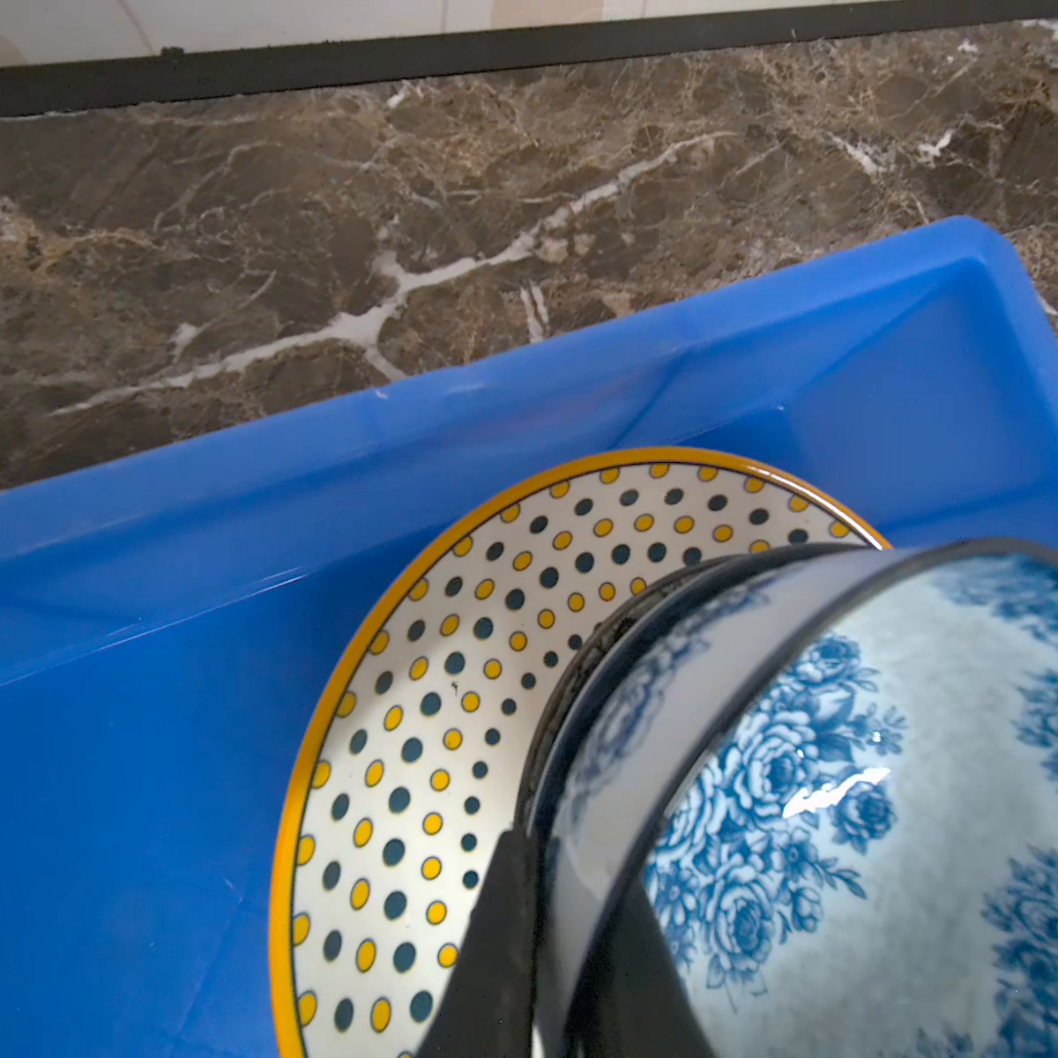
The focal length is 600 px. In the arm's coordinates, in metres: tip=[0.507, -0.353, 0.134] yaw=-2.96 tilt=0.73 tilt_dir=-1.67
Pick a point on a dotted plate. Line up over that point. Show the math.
Dotted plate: at (409, 765)
Going straight down, the gripper lands at: (484, 788)
Offset right in the picture ~ -0.021 m
Offset up in the picture ~ 0.007 m
Picture right, in the arm's axes = (cos(yaw), sin(yaw)) = (cos(-2.96), sin(-2.96)) = (-0.984, -0.181)
Picture up, in the arm's axes = (-sin(yaw), cos(yaw)) = (0.181, -0.984)
Move = offset right * picture right + offset up * picture up = -0.021 * (-0.984, -0.181) + 0.007 * (0.181, -0.984) = (0.022, -0.003) m
New position = tip + move = (0.507, -0.353) + (0.022, -0.003) = (0.529, -0.356) m
Length of the move = sqrt(0.022**2 + (-0.003)**2) = 0.022 m
Lined up already (within 0.02 m)? 0.022 >= 0.02, so no
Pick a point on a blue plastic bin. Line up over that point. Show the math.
Blue plastic bin: at (21, 681)
Going straight down, the gripper lands at: (484, 788)
Offset right in the picture ~ -0.131 m
Offset up in the picture ~ 0.028 m
Picture right, in the arm's axes = (cos(yaw), sin(yaw)) = (cos(-2.96), sin(-2.96)) = (-0.984, -0.181)
Picture up, in the arm's axes = (-sin(yaw), cos(yaw)) = (0.181, -0.984)
Move = offset right * picture right + offset up * picture up = -0.131 * (-0.984, -0.181) + 0.028 * (0.181, -0.984) = (0.134, -0.004) m
New position = tip + move = (0.507, -0.353) + (0.134, -0.004) = (0.641, -0.357) m
Length of the move = sqrt(0.134**2 + (-0.004)**2) = 0.134 m
Lined up already (within 0.02 m)? 0.134 >= 0.02, so no
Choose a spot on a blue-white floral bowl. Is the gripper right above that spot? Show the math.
Blue-white floral bowl: at (861, 773)
Going straight down, the gripper lands at: (484, 788)
Offset right in the picture ~ 0.073 m
Offset up in the picture ~ 0.009 m
Picture right, in the arm's axes = (cos(yaw), sin(yaw)) = (cos(-2.96), sin(-2.96)) = (-0.984, -0.181)
Picture up, in the arm's axes = (-sin(yaw), cos(yaw)) = (0.181, -0.984)
Move = offset right * picture right + offset up * picture up = 0.073 * (-0.984, -0.181) + 0.009 * (0.181, -0.984) = (-0.070, -0.022) m
New position = tip + move = (0.507, -0.353) + (-0.070, -0.022) = (0.437, -0.375) m
Length of the move = sqrt((-0.070)**2 + (-0.022)**2) = 0.073 m
Lined up (within 0.02 m)? 0.073 >= 0.02, so no
